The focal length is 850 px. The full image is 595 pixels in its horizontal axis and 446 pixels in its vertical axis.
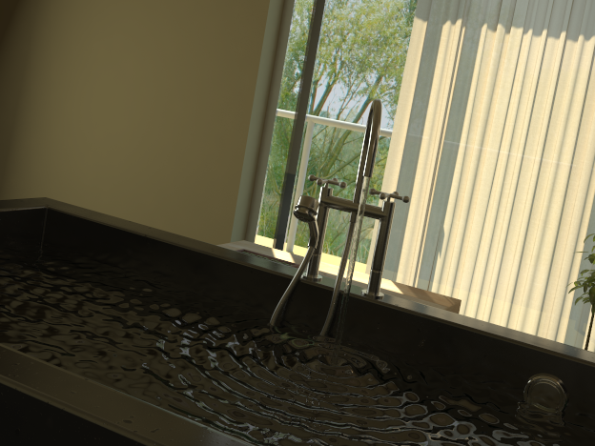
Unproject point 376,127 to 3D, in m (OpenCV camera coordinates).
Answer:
(0.16, -0.20, 1.76)

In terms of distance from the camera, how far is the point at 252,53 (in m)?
4.58

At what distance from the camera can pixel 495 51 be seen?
3.96m

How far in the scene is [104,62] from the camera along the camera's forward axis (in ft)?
16.6

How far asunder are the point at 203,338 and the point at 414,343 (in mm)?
475

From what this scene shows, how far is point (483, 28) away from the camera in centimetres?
397

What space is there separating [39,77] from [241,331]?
3.85 m

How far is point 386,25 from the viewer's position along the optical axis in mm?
4405

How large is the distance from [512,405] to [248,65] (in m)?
3.17

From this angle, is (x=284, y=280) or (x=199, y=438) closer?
(x=199, y=438)

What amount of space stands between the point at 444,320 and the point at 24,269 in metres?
1.04

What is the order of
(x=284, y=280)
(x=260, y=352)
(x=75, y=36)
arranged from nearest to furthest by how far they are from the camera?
(x=260, y=352)
(x=284, y=280)
(x=75, y=36)

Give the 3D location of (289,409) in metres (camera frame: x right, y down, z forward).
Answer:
(-0.01, 0.33, 1.55)

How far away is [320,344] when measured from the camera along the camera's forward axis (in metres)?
1.95

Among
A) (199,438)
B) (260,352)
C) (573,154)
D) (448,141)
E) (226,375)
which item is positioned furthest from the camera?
(448,141)

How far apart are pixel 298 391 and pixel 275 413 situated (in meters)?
0.15

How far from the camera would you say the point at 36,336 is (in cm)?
169

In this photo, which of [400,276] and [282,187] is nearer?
[400,276]

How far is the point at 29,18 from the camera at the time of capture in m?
5.30

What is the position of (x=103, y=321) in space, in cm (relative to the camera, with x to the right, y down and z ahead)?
(-42, 21, 184)

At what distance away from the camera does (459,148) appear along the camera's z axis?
407 cm

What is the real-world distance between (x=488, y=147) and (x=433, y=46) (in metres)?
0.56
